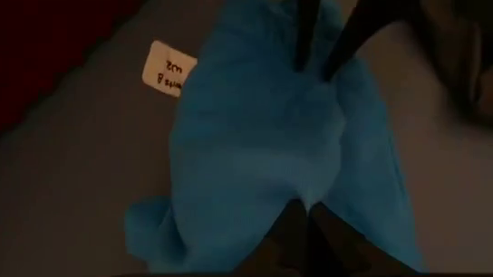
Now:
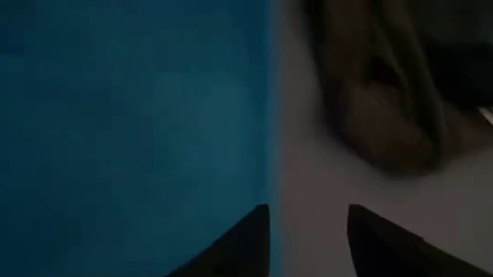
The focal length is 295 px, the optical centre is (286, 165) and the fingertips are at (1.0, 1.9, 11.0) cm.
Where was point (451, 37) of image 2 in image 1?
out of view
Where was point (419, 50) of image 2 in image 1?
out of view
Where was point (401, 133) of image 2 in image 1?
out of view
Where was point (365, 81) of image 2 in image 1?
[487, 64]
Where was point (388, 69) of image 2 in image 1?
out of view
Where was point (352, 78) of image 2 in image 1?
[473, 66]
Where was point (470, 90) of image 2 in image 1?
out of view
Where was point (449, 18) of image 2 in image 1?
out of view
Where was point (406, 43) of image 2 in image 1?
out of view
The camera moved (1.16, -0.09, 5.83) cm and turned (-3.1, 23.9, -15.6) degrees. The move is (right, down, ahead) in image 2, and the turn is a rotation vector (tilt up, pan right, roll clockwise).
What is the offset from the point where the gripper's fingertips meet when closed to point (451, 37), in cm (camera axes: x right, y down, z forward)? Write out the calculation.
Match in image 1: out of view, so can't triangulate
Depth ≈ 22.7 cm
Right of the camera ≈ 12.9 cm
Down from the camera ≈ -10.0 cm
From the fingertips = (right, down, depth) - fingertips = (12.9, -10.0, 22.7) - (1.0, 1.9, 11.0) = (11.9, -11.9, 11.7) cm
Would the fingertips close on that exact spot? no
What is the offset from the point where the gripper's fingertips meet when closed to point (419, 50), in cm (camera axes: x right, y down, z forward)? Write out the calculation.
Match in image 1: out of view, so can't triangulate
Depth ≈ 22.9 cm
Right of the camera ≈ 10.4 cm
Down from the camera ≈ -9.1 cm
From the fingertips = (right, down, depth) - fingertips = (10.4, -9.1, 22.9) - (1.0, 1.9, 11.0) = (9.4, -11.0, 11.9) cm
Would the fingertips close on that exact spot? no
